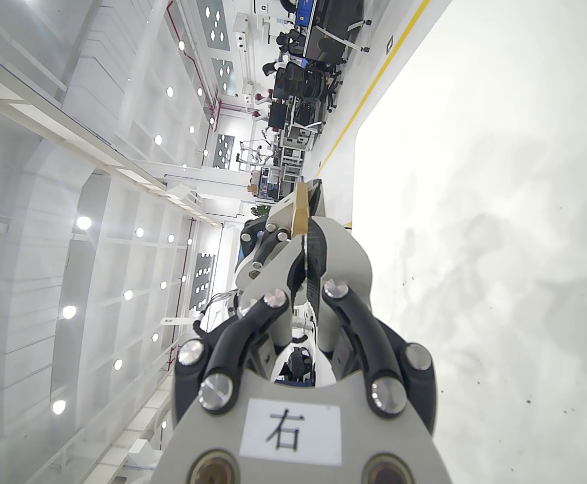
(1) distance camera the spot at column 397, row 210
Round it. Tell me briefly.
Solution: Maybe 0.4 meters.
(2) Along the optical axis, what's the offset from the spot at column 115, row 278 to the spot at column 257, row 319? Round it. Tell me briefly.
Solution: That's about -3.8 meters.
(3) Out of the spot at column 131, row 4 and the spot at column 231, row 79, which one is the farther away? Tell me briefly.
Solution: The farther one is the spot at column 231, row 79.
